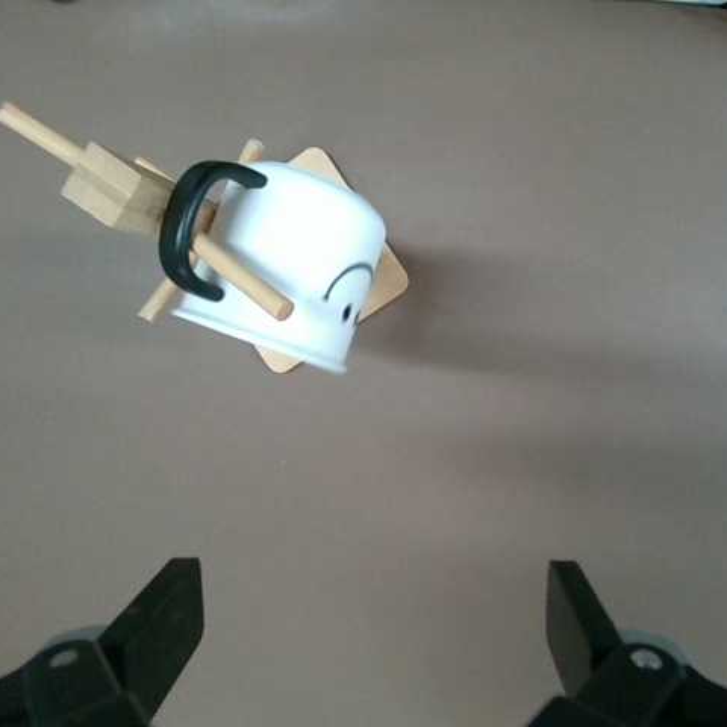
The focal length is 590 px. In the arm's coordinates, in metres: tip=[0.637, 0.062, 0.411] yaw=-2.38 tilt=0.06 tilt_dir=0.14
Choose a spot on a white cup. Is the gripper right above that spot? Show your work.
White cup: pixel (302, 230)
Where the gripper would land: (424, 411)
Offset right in the picture ≈ -0.047 m
Offset up in the picture ≈ 0.123 m
Picture right, in the arm's axes = (cos(yaw), sin(yaw)) = (cos(-2.38), sin(-2.38)) = (-0.724, -0.690)
Picture up, in the arm's axes = (-sin(yaw), cos(yaw)) = (0.690, -0.724)
Move = offset right × picture right + offset up × picture up = -0.047 × (-0.724, -0.690) + 0.123 × (0.690, -0.724) = (0.119, -0.057) m
Goal = tip + move = (0.637, 0.062) + (0.119, -0.057) = (0.756, 0.005) m
Length of the move = √(0.119² + (-0.057)²) = 0.132 m
Lined up (within 0.02 m)? 0.132 ≥ 0.02, so no
